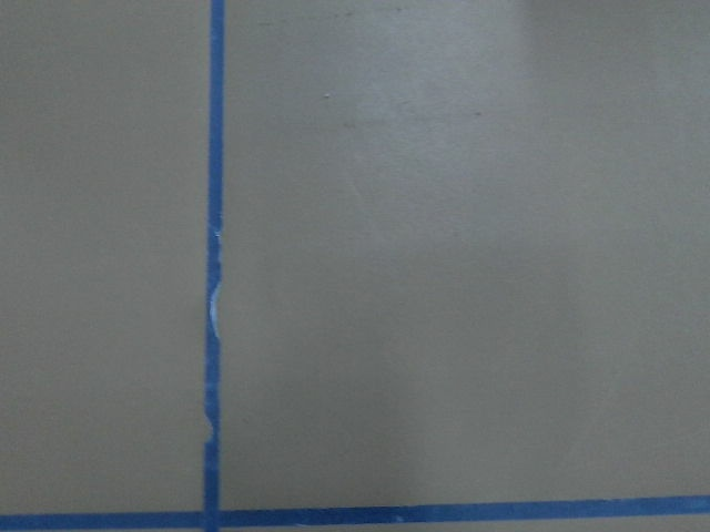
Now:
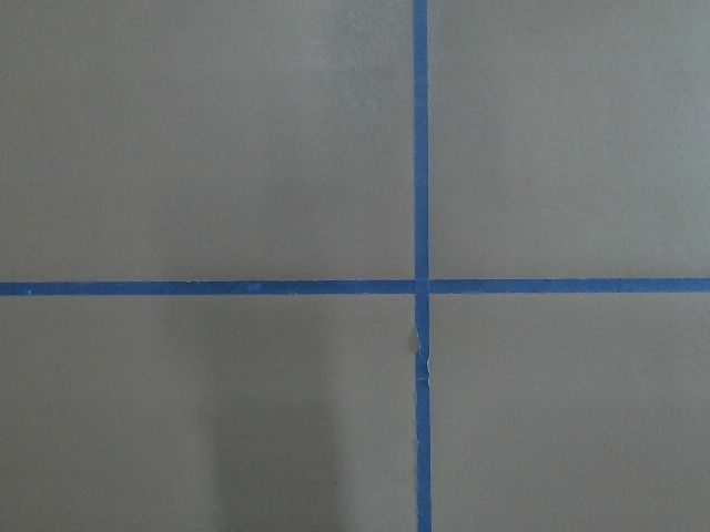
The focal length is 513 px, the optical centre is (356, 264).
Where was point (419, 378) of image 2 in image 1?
out of view
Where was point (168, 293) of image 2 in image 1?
[573, 514]
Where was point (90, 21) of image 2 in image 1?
[439, 179]
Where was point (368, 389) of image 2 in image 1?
out of view
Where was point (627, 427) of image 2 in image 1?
out of view
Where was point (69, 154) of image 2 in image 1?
[428, 340]
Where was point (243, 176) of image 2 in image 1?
[654, 361]
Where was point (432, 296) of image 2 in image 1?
out of view
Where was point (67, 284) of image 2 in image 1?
[440, 506]
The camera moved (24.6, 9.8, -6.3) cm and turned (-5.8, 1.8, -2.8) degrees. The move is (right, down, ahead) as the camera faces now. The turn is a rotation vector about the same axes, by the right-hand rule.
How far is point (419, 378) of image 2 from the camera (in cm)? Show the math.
In image 1: out of view, so can't triangulate
Estimated depth ≈ 36.4 cm
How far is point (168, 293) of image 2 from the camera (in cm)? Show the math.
In image 1: (573, 514)
Lens distortion: small
With the camera's turn undone = (573, 514) rotated by (5.8, -1.8, 2.8) degrees = (535, 459)
Disparity in x = 535 - 168 = 367 px
Pixels from centre = 535 - 356 = 179 px
Depth = (focal length × move right - pixels from centre × move ahead) / disparity = (513 × 24.6 - 179 × (-6.3)) / 367 = (12619.8 - (-1127.7)) / 367 = 13747.5 / 367 = 37.5 cm
